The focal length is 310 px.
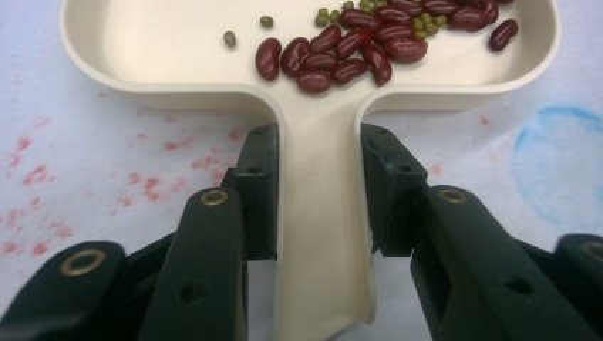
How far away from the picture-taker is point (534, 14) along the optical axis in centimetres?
11.0

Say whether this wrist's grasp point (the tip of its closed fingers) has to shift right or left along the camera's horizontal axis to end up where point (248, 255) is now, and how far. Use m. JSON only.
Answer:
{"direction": "left", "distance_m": 0.017}

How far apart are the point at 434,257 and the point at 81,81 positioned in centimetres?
14.4

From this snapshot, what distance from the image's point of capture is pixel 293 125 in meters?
0.11

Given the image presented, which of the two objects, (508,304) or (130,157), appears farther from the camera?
(130,157)

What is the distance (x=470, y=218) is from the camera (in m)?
0.06

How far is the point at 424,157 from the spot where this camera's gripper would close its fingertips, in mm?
44

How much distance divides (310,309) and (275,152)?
0.05 m

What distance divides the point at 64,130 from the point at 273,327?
110 millimetres

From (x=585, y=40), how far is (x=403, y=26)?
0.282ft

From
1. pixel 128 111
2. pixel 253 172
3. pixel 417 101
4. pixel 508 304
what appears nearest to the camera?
pixel 508 304

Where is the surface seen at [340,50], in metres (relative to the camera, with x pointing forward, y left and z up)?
(0.112, -0.014, 0.044)

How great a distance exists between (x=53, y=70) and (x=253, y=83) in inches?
3.42

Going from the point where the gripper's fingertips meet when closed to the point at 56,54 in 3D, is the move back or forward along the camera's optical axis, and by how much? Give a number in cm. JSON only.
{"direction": "forward", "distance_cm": 2.0}

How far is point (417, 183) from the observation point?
2.79 inches

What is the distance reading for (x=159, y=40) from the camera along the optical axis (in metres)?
0.12

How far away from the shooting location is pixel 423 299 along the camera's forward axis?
69 millimetres

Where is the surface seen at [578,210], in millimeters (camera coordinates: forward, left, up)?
(115, -103, -15)

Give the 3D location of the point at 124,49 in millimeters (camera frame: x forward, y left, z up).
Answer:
(117, 67, 46)

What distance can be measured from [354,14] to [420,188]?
0.250ft

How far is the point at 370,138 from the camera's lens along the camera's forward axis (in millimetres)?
89

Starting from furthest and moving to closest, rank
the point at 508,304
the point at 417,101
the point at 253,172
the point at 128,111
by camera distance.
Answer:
the point at 128,111
the point at 417,101
the point at 253,172
the point at 508,304

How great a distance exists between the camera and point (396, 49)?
0.367 feet

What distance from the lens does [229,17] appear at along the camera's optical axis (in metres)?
0.12

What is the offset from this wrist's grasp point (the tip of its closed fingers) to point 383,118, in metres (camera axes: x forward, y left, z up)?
(0.005, -0.025, 0.014)

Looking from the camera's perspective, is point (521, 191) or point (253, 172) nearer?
point (253, 172)

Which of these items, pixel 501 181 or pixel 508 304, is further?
pixel 501 181
